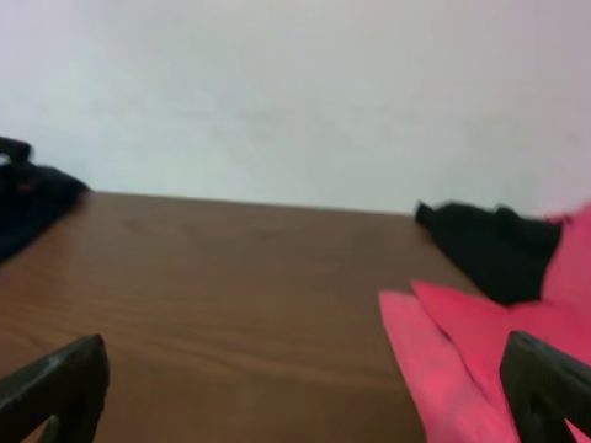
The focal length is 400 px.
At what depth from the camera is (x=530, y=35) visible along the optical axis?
49.0 cm

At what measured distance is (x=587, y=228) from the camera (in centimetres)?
47.1

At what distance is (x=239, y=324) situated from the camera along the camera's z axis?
39.1 cm

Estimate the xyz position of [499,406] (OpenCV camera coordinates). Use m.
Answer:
(0.150, 0.137, 0.291)

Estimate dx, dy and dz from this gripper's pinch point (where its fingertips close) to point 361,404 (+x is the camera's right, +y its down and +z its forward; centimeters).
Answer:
(5.0, 10.8, 21.4)

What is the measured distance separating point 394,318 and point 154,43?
495 millimetres

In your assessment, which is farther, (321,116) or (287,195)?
(287,195)

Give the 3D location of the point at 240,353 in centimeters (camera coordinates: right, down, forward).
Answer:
(-4.9, 11.8, 35.7)

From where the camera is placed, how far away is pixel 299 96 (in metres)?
0.568

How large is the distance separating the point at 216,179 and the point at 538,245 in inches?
18.39

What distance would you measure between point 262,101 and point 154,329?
0.351 meters

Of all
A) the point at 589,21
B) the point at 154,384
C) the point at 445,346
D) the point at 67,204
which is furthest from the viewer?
the point at 67,204

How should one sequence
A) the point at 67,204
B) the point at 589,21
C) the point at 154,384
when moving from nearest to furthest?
the point at 154,384 → the point at 589,21 → the point at 67,204

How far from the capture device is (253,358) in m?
0.351

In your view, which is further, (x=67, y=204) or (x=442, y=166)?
(x=67, y=204)

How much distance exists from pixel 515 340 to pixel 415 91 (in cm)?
50.7

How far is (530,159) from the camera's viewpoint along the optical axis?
1.806 ft

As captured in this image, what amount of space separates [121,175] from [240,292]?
36.3cm

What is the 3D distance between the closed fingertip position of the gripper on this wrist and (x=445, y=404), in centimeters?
25.9

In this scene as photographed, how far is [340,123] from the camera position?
1.884 feet

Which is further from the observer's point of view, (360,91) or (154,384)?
(360,91)

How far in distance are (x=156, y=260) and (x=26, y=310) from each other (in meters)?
0.142

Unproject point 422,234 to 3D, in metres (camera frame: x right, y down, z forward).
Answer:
(0.180, 0.018, 0.561)

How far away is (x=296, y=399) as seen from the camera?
312 mm

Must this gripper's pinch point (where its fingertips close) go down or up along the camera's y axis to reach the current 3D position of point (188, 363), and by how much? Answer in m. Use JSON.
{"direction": "down", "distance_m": 0.088}

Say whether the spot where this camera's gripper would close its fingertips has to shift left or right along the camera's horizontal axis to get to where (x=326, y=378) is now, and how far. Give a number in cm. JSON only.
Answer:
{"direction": "right", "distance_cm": 2.5}

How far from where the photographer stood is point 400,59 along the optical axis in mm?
526
